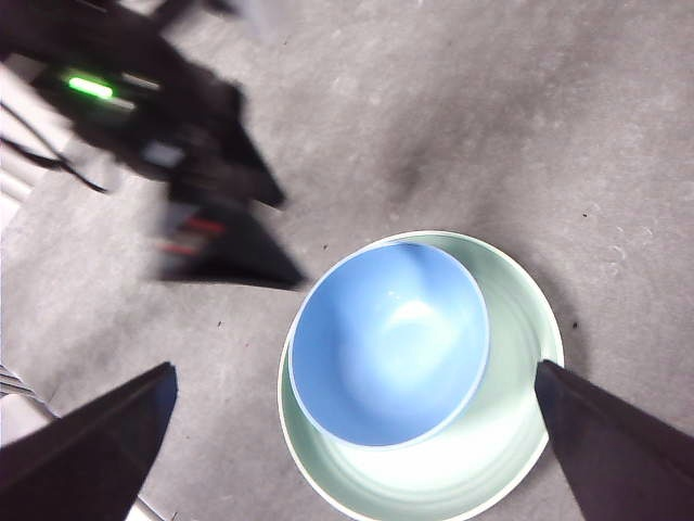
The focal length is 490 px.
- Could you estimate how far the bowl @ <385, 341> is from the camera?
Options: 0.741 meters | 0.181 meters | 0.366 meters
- 0.366 meters
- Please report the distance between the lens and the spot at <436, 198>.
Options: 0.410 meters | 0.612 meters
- 0.410 meters
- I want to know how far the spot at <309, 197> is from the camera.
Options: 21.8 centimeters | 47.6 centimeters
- 47.6 centimeters
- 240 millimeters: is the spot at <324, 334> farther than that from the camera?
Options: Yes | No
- Yes
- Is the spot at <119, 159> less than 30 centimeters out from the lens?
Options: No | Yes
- Yes
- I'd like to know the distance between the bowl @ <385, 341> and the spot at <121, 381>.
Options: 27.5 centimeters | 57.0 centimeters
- 27.5 centimeters
